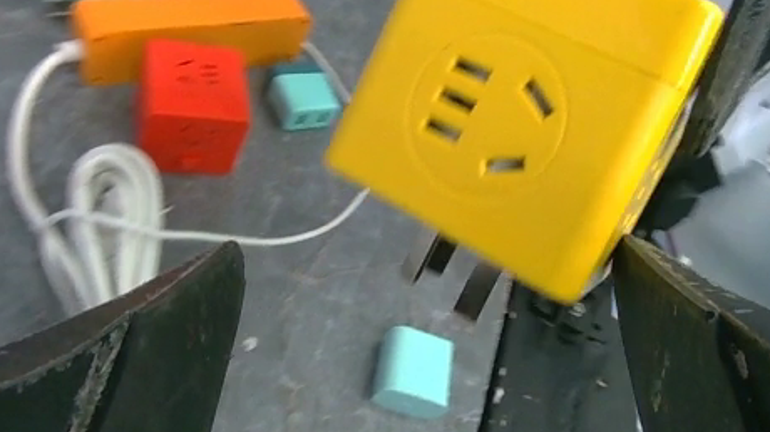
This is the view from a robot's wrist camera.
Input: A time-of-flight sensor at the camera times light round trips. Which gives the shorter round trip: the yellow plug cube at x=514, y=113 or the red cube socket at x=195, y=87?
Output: the yellow plug cube
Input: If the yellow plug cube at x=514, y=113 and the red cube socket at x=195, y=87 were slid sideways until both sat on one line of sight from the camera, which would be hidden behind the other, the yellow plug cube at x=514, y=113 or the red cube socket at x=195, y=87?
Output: the red cube socket
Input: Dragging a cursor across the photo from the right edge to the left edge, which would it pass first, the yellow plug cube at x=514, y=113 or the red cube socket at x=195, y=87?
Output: the yellow plug cube
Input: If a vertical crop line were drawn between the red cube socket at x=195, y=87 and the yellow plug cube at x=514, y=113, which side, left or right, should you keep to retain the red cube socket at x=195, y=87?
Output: left
